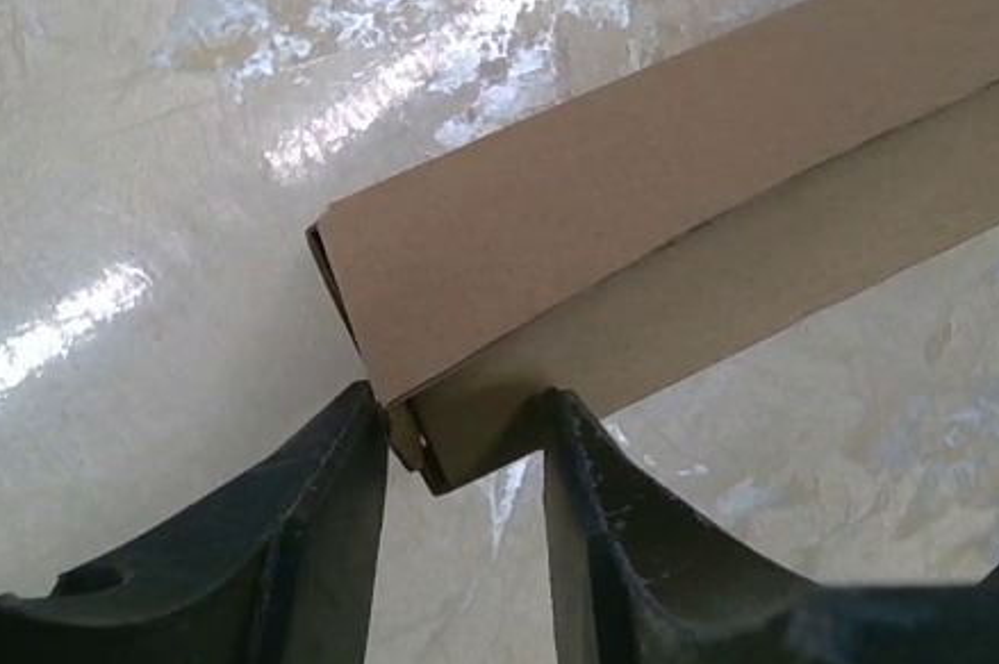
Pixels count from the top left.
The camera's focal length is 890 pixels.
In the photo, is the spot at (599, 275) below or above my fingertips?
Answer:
The spot at (599, 275) appears above the fingertips in the photo.
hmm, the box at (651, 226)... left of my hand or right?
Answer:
Right, judging by the image.
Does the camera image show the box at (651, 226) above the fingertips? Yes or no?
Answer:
Yes.
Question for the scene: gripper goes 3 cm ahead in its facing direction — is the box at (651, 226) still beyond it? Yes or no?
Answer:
no
